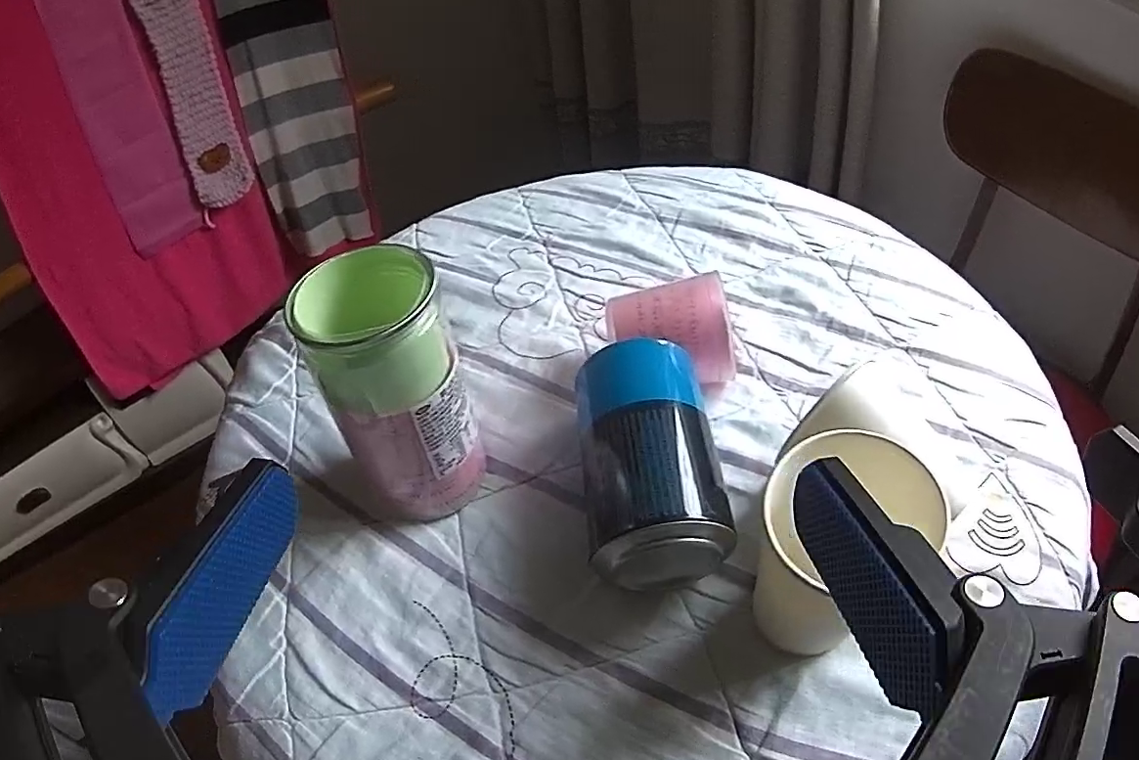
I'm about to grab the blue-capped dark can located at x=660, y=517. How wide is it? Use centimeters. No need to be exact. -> 6 centimeters.
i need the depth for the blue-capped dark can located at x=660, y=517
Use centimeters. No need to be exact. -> 22 centimeters.
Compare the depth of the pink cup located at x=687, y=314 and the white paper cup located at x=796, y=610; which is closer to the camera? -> The white paper cup.
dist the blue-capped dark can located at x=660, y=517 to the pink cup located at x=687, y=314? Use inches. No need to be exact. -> 5 inches.
